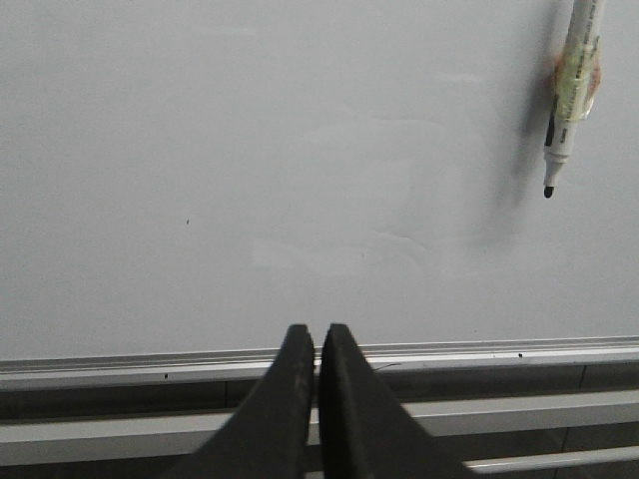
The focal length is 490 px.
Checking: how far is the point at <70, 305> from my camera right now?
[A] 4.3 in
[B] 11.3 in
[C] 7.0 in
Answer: [B]
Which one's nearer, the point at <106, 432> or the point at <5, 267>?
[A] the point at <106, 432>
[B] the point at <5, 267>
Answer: [B]
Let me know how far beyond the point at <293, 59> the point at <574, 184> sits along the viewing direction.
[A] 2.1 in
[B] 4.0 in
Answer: [A]
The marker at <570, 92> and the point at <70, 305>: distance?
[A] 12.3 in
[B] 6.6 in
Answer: [A]
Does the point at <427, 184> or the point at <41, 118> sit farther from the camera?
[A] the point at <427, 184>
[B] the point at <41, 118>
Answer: [A]
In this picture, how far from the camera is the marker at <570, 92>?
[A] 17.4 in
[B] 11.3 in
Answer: [B]
